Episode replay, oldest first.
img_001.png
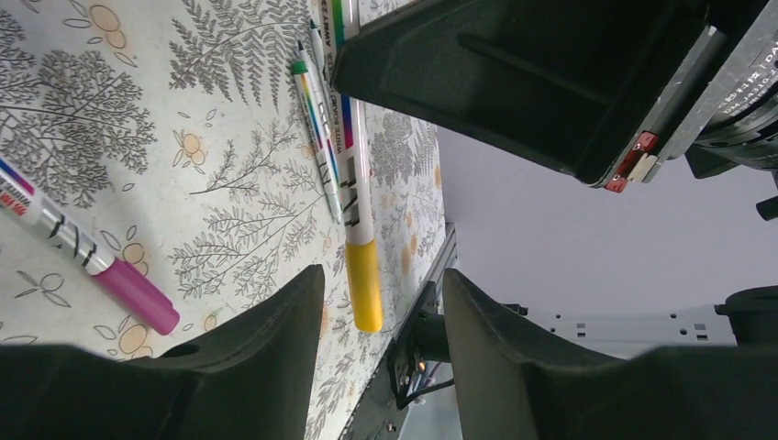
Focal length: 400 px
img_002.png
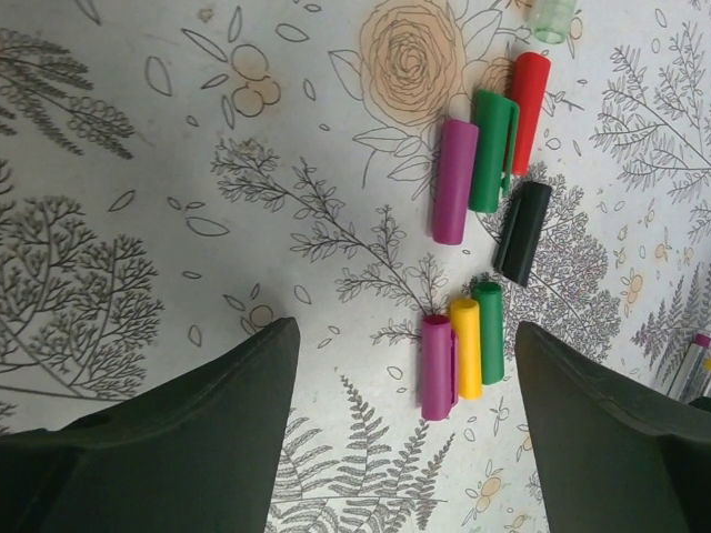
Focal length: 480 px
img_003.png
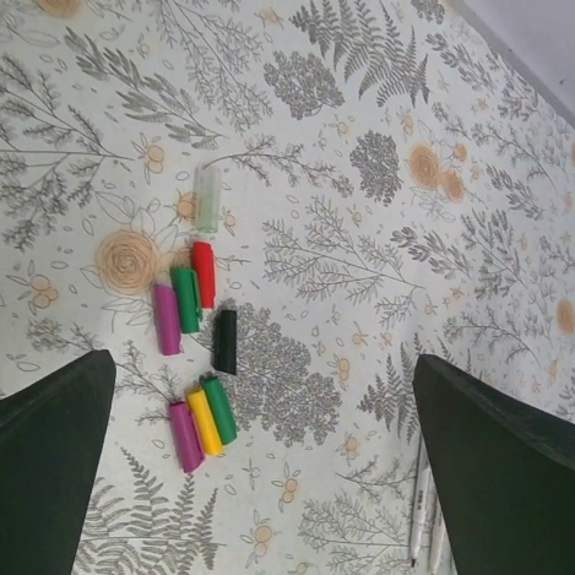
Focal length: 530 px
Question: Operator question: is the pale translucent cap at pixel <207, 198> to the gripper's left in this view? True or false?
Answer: True

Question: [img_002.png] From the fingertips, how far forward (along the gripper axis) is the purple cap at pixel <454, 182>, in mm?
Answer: 44

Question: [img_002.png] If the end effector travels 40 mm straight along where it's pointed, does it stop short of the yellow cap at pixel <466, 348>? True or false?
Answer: False

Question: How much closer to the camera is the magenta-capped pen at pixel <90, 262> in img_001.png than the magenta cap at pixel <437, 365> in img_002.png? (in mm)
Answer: 37

